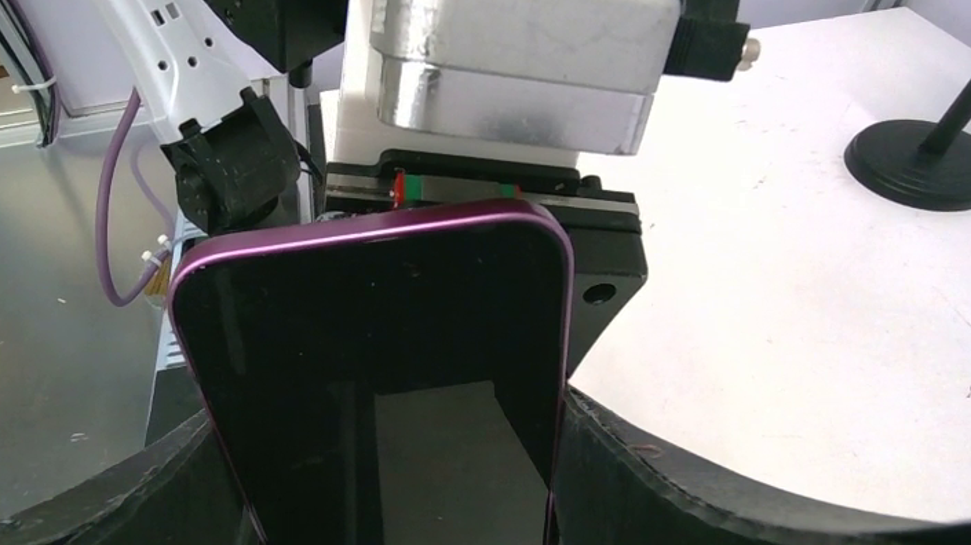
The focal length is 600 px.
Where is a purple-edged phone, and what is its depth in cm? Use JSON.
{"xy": [371, 326], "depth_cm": 10.6}
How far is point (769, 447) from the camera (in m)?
0.38
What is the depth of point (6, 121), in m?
0.70
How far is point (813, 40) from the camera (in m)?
0.69
